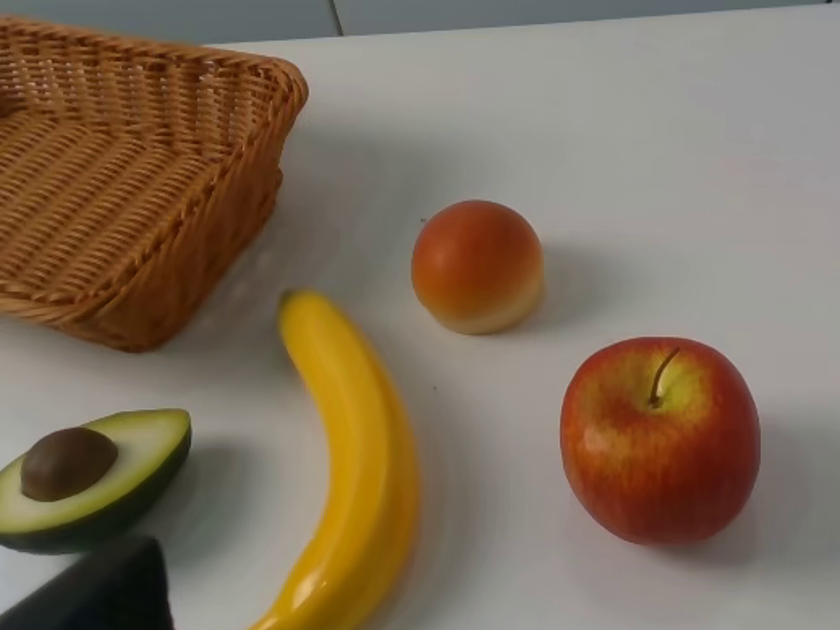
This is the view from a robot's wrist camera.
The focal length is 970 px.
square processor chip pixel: Can't see any square processor chip.
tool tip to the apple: 23.5 cm.
